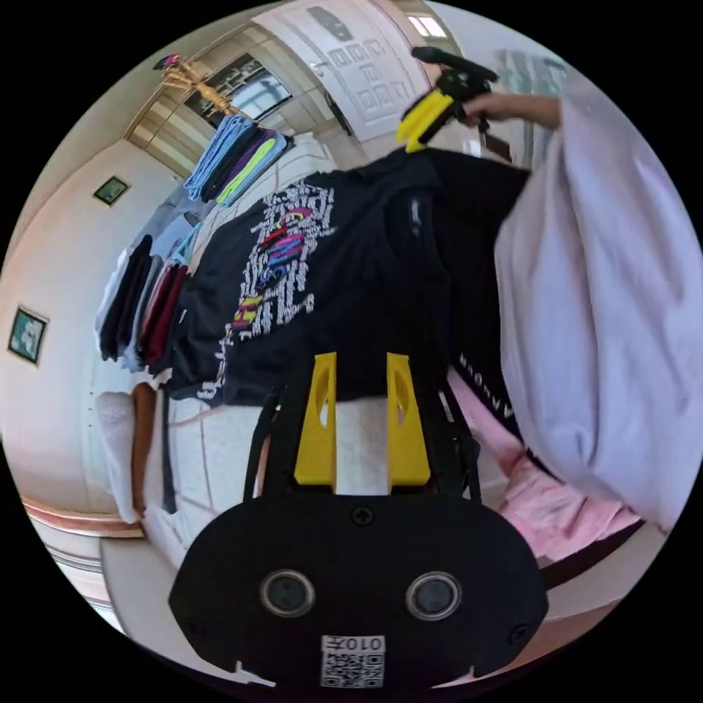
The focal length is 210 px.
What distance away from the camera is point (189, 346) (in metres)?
0.454

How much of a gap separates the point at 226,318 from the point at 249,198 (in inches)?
25.39

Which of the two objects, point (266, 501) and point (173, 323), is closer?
point (266, 501)

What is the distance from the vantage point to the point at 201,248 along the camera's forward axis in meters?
0.758

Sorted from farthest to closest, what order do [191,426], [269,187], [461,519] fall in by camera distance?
[269,187] > [191,426] > [461,519]

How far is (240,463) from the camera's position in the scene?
11.11 inches

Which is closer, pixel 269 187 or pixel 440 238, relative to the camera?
pixel 440 238

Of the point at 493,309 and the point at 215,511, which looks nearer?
the point at 493,309

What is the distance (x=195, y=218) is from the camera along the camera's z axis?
5.325ft

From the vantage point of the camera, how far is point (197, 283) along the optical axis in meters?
0.463

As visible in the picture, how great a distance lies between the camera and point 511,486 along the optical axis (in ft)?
0.804

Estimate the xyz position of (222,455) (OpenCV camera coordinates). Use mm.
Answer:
(-243, 178, 311)

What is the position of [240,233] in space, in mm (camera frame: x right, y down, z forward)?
(-305, -339, 442)

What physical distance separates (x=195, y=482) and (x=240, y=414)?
302mm

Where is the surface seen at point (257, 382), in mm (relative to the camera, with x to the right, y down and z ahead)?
(-145, 34, 288)

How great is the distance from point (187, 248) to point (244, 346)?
1313 millimetres

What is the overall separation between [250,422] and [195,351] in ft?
0.989

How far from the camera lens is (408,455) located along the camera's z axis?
0.228 feet

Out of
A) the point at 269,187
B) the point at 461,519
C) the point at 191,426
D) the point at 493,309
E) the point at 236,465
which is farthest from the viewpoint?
the point at 269,187

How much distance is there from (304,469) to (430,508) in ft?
0.141

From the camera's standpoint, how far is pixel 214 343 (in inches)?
15.10

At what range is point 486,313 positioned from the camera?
206mm

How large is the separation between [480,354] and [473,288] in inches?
3.25
